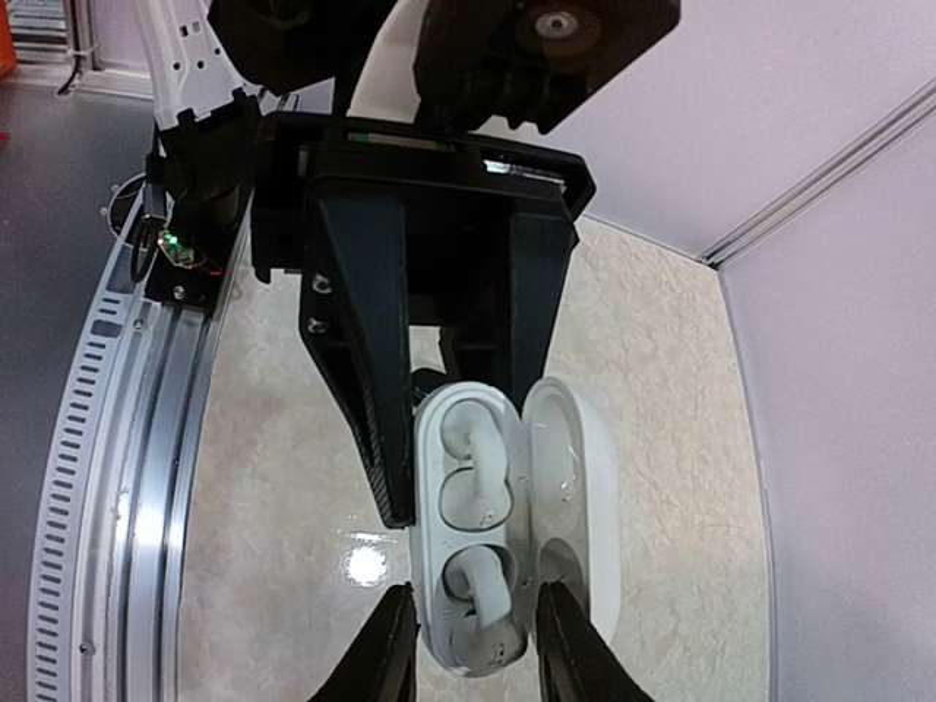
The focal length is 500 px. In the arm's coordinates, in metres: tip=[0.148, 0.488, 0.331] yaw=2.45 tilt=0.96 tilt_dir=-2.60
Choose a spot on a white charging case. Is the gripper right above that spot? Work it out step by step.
White charging case: pixel (560, 534)
Where the gripper would land: (475, 606)
Gap right in the image: about 0.012 m
Gap up in the image: about 0.014 m
Image right, in the arm's axes = (cos(yaw), sin(yaw)) = (cos(2.45), sin(2.45)) = (-0.770, 0.638)
Image up, in the arm's axes = (-sin(yaw), cos(yaw)) = (-0.638, -0.770)
Move = gap right * image right + gap up * image up = 0.012 * (-0.770, 0.638) + 0.014 * (-0.638, -0.770) = (-0.018, -0.003) m
Target = tip + move = (0.148, 0.488) + (-0.018, -0.003) = (0.130, 0.485) m
Distance to move = sqrt((-0.018)^2 + (-0.003)^2) = 0.018 m
Lined up (within 0.02 m)? 0.018 < 0.02, so yes
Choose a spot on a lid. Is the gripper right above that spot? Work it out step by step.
Lid: pixel (574, 467)
Where the gripper would land: (475, 606)
Gap right in the image: about 0.012 m
Gap up in the image: about 0.027 m
Image right, in the arm's axes = (cos(yaw), sin(yaw)) = (cos(2.45), sin(2.45)) = (-0.770, 0.638)
Image up, in the arm's axes = (-sin(yaw), cos(yaw)) = (-0.638, -0.770)
Move = gap right * image right + gap up * image up = 0.012 * (-0.770, 0.638) + 0.027 * (-0.638, -0.770) = (-0.026, -0.013) m
Target = tip + move = (0.148, 0.488) + (-0.026, -0.013) = (0.122, 0.475) m
Distance to move = sqrt((-0.026)^2 + (-0.013)^2) = 0.029 m
Lined up (within 0.02 m)? 0.029 >= 0.02, so no
